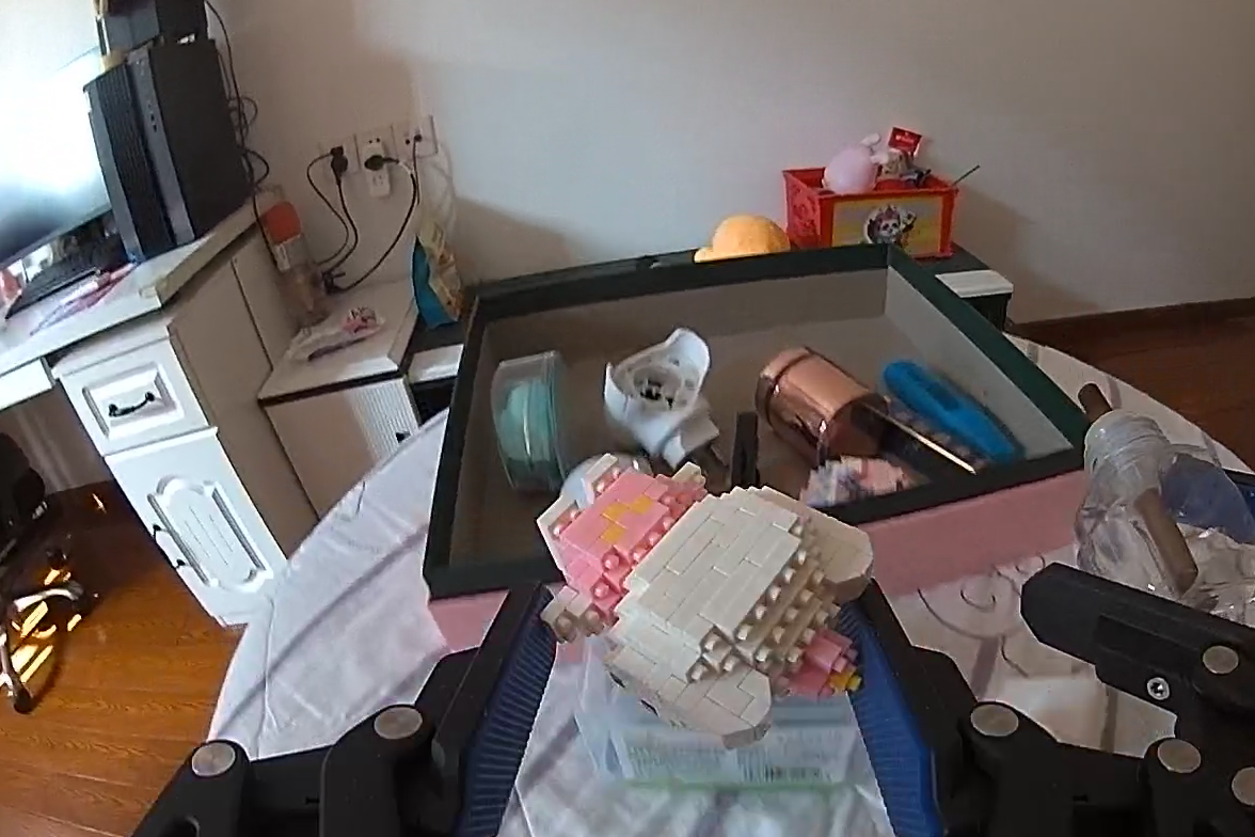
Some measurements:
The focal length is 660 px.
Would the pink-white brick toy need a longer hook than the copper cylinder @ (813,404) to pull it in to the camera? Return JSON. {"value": "no"}
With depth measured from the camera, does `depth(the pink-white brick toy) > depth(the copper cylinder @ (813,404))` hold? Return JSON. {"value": "no"}
